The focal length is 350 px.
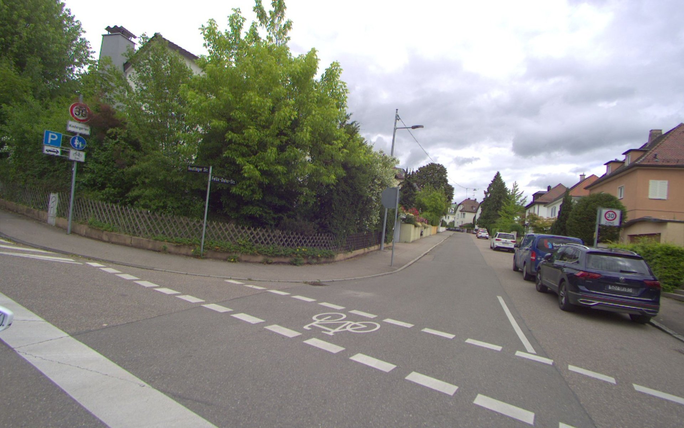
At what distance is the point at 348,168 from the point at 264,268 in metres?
5.63

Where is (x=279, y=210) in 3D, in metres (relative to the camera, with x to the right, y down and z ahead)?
(-2.43, -0.47, 13.28)

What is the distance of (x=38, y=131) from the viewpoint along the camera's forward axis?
1240cm

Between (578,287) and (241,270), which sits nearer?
(578,287)

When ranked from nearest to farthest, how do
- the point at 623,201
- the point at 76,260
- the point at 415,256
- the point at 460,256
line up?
the point at 76,260 → the point at 415,256 → the point at 460,256 → the point at 623,201

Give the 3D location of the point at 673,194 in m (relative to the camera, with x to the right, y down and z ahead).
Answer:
(25.53, -2.16, 27.23)

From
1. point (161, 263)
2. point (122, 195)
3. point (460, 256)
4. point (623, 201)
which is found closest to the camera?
point (161, 263)

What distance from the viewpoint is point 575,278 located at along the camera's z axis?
28.0 ft

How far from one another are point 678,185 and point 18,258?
1511 inches

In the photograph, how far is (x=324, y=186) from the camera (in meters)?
13.5

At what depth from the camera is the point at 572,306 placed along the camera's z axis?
344 inches

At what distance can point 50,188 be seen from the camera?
40.8 feet

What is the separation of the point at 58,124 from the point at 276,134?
793 cm

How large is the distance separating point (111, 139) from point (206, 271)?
23.1ft

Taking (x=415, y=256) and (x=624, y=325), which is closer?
(x=624, y=325)

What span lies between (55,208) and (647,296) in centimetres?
1753

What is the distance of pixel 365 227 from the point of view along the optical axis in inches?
687

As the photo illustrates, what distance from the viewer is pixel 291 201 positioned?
12.6 meters

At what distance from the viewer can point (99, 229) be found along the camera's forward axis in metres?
10.8

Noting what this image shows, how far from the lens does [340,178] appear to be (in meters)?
13.1

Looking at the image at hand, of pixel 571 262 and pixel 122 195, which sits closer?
pixel 571 262

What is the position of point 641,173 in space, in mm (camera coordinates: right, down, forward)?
(23726, -3860, 27980)

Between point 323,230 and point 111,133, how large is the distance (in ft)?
25.6
